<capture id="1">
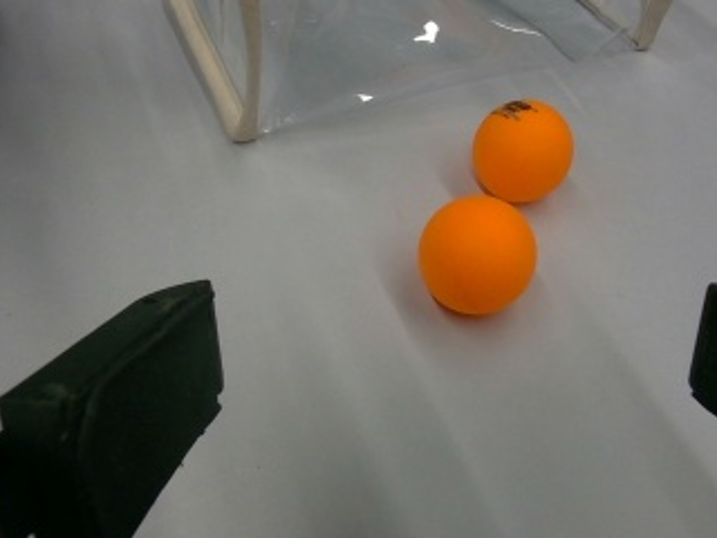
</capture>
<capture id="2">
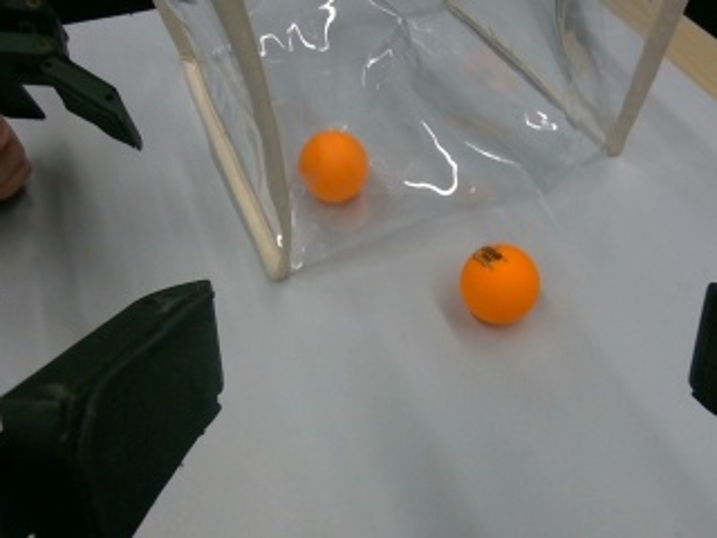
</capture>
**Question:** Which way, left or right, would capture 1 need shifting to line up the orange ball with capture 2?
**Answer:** left

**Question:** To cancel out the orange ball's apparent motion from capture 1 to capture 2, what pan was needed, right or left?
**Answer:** left

